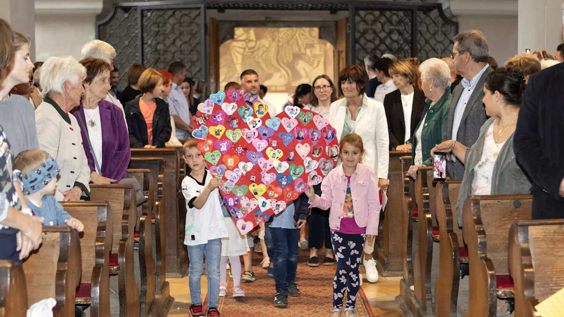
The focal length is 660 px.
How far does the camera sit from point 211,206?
172 inches

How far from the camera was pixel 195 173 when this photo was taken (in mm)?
4438

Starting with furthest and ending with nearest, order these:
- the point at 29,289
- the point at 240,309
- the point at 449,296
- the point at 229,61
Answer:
the point at 229,61, the point at 240,309, the point at 449,296, the point at 29,289

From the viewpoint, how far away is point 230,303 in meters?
4.97

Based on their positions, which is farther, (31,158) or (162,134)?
(162,134)

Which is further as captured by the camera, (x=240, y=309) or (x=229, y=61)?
(x=229, y=61)

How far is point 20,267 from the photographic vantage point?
7.59ft

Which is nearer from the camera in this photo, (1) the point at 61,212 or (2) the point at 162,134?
(1) the point at 61,212

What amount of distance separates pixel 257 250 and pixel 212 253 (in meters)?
2.44

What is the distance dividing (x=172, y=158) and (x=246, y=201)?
5.22ft

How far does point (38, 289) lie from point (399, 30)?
8652 mm

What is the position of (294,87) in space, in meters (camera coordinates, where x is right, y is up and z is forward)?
(0.26, 1.43, 13.26)

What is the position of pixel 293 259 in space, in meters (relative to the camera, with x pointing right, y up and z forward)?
(0.09, -0.76, 4.95)

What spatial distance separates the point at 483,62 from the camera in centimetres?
432

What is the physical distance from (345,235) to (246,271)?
147 centimetres

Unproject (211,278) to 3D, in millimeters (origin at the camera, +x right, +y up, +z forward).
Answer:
(-459, -788, 4312)

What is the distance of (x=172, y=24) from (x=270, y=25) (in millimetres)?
3647

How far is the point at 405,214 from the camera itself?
16.8 feet

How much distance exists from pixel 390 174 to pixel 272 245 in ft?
3.96

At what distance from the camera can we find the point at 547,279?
269 centimetres

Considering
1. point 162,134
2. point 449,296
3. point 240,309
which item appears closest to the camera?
point 449,296

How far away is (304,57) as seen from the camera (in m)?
13.4

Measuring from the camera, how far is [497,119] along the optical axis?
3691 millimetres
